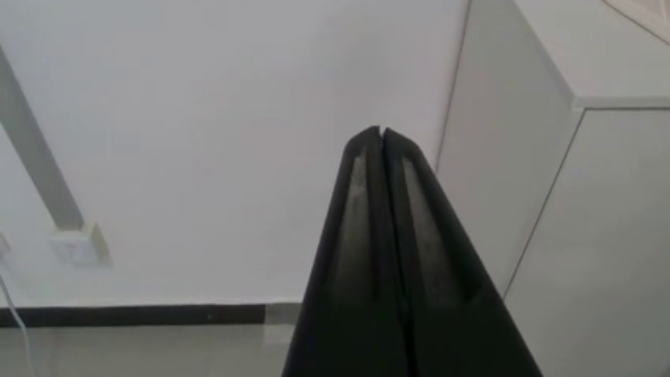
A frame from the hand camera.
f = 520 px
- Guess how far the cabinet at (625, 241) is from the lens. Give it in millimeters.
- About 418 millimeters from the camera.
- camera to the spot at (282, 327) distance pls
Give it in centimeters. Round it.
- 94 centimeters, roughly.
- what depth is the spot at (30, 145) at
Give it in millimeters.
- I'd say 624 millimeters.
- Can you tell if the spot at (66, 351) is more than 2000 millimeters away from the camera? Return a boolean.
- false
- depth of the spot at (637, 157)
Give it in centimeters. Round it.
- 35 centimeters from the camera.
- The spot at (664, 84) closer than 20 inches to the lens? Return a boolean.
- true
